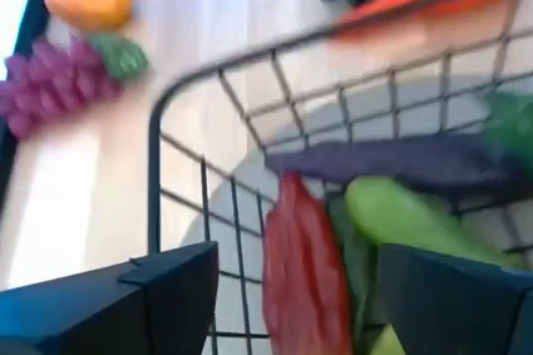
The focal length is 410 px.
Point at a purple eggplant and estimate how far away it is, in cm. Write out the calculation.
Pixel: (445, 163)
Edge pixels: (266, 164), (518, 164)
Span in pixels = 518 - 266 = 252 px
True span ≈ 13.2 cm
Distance from the camera = focal length × true span / span in pixels = 410 × 13.2 / 252 = 21.5 cm
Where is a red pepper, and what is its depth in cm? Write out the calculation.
Pixel: (306, 300)
Edge pixels: (263, 297), (347, 290)
Span in pixels = √((347 - 263)² + (297 - 290)²) = 84 px
True span ≈ 4.2 cm
Distance from the camera = focal length × true span / span in pixels = 410 × 4.2 / 84 = 20.5 cm
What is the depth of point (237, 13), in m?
0.375
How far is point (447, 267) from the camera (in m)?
0.078
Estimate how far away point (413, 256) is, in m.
0.090
